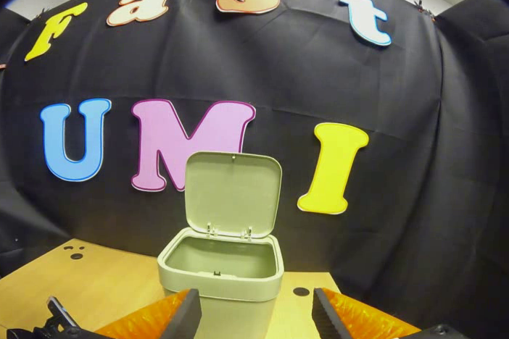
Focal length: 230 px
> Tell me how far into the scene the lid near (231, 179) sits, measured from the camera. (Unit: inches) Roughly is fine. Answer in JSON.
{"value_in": 18}
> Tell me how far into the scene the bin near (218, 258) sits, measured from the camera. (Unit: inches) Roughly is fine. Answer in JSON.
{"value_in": 21}
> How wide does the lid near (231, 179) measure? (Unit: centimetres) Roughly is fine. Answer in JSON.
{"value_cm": 19}
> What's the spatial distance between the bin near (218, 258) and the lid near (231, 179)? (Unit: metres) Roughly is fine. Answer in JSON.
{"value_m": 0.23}
